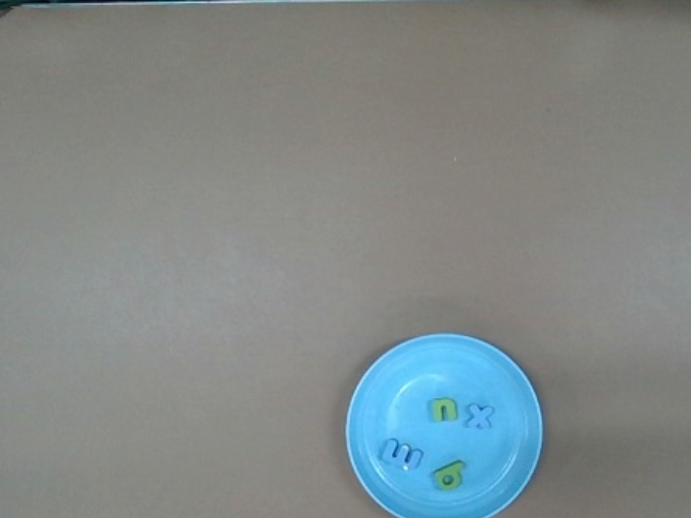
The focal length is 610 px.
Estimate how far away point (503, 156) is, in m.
0.63
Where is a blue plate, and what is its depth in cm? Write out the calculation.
Position in the image: (442, 431)
Edges: (375, 500), (513, 362)
Apparent size = √((513 - 375)² + (500 - 362)²) = 195 px
Actual size ≈ 20.0 cm
Depth = focal length · actual size / apparent size = 610 · 20.0 / 195 = 62.6 cm
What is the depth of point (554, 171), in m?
0.64
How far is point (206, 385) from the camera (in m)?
0.63
